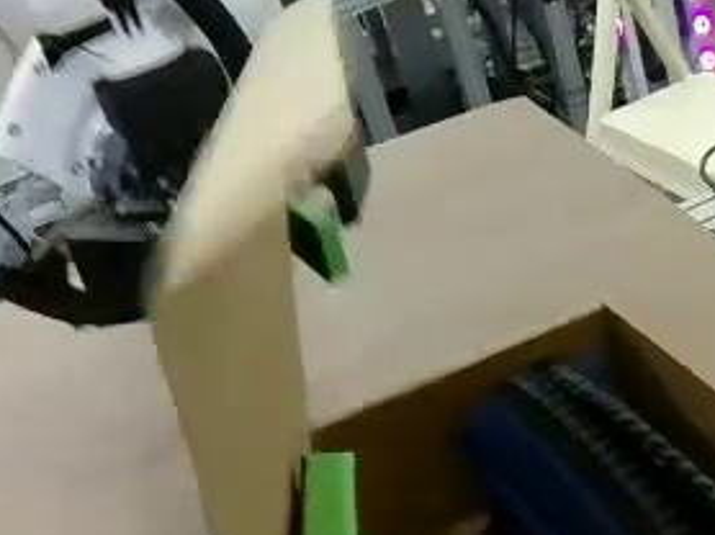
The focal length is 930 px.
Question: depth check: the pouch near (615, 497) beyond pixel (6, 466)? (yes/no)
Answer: no

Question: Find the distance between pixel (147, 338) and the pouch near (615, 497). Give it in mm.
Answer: ~446 millimeters

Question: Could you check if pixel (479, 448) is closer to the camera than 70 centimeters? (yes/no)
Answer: yes

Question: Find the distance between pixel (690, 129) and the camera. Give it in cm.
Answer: The camera is 112.4 centimeters from pixel (690, 129).

